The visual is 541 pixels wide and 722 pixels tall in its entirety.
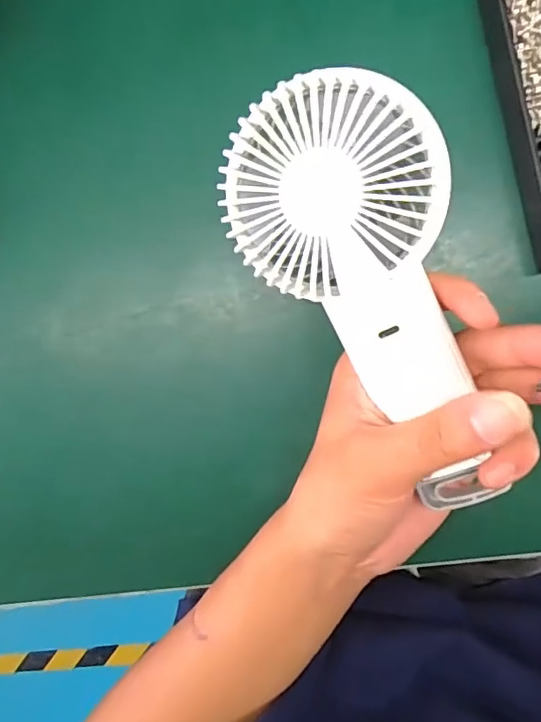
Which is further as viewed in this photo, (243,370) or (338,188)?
(243,370)

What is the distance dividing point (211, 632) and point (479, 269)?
0.733ft

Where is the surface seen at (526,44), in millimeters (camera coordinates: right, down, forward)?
(113, -139, 232)

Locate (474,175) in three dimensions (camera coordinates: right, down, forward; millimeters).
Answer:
(103, -93, 264)

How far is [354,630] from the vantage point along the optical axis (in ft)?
1.008

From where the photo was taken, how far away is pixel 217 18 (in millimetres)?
275

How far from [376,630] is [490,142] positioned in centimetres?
27.7

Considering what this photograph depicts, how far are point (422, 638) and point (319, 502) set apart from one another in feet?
0.498

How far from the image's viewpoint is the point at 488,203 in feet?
0.866

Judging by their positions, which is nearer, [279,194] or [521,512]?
[279,194]

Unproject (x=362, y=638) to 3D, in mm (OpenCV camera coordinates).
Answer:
(53, 161, 304)

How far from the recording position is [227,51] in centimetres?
27.7

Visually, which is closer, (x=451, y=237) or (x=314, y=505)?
(x=314, y=505)

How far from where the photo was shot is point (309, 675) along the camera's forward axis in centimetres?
28.1

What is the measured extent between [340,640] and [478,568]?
107 mm

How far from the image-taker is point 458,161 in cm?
26.5

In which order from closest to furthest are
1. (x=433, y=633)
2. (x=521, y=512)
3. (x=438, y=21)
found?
(x=438, y=21), (x=521, y=512), (x=433, y=633)

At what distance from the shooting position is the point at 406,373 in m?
0.205

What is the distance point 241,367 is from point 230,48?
168mm

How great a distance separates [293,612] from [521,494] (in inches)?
5.58

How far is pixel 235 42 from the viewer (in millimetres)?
276

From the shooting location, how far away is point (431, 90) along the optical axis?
0.863ft

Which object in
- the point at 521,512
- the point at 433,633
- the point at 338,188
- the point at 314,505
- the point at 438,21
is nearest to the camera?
the point at 338,188
